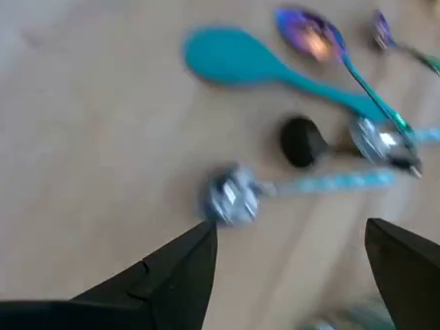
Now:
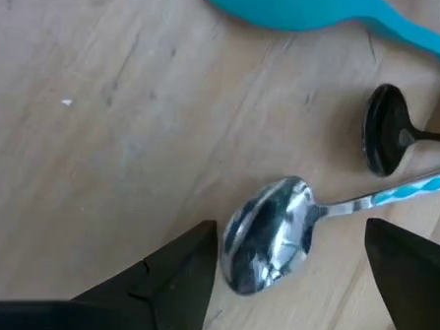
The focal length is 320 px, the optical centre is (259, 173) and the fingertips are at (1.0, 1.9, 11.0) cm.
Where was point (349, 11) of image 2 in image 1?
[270, 75]
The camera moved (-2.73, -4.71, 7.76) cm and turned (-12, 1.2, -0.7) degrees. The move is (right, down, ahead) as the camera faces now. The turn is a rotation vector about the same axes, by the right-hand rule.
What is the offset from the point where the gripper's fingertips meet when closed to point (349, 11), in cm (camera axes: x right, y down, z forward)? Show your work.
In image 1: (270, 75)
Lens distortion: small
Corrected for the turn = (270, 75) rotated by (12, -1.2, 0.7) degrees = (266, -4)
Parallax in x = 266 − 349 = -83 px
Pixels from centre = 266 − 259 = 7 px
Depth = (focal length × move right − pixels from centre × move ahead) ÷ parallax = (320 × (-2.73) − 7 × 7.76) ÷ (-83) = (-873.6 − 54.32) ÷ (-83) = -927.92 ÷ (-83) = 11.2 cm
Right of the camera = (x − centre x) × depth ÷ focal length = (349 − 259) × 11.2 ÷ 320 = 3.1 cm
Down from the camera = (y − centre y) × depth ÷ focal length = (11 − 173) × 11.2 ÷ 320 = -5.7 cm
Offset = (right, down, depth) − fingertips = (3.1, -5.7, 11.2) − (1.0, 1.9, 11.0) = (2.1, -7.6, 0.2) cm
Between the fingers? no
